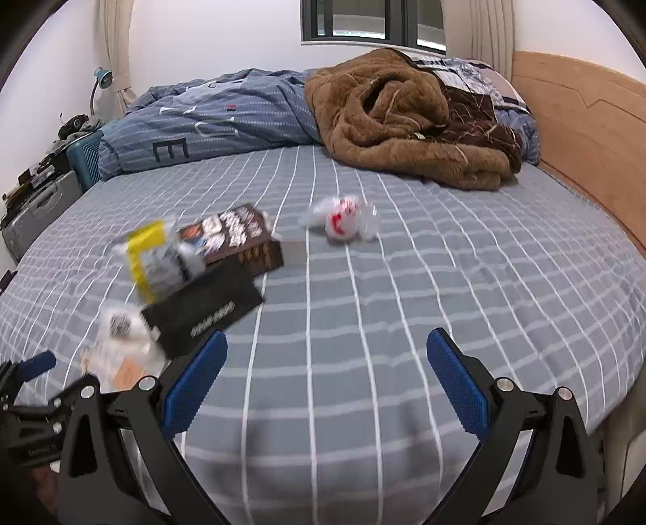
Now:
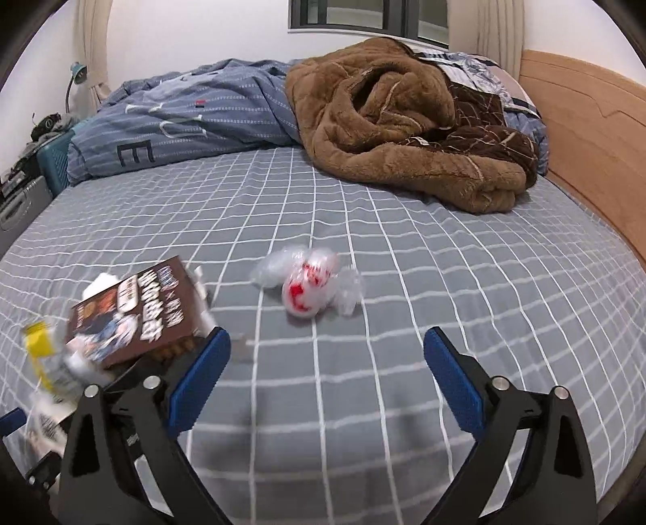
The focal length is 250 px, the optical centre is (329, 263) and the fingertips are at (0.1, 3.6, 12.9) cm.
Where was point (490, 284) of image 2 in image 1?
[483, 246]
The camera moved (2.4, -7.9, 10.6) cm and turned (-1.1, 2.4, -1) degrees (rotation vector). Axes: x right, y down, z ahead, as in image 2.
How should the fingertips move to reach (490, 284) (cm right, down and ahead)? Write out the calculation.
Same point in image 1: (483, 246)
Lens distortion: too large to triangulate
Depth by eye: about 25.4 cm
Right of the camera: about 19.4 cm
Down from the camera: about 2.6 cm
Offset = (right, down, depth) - fingertips = (19.4, 2.6, 25.4) - (0.1, 3.6, 12.9) = (19.3, -1.0, 12.5) cm
Between the fingers? no
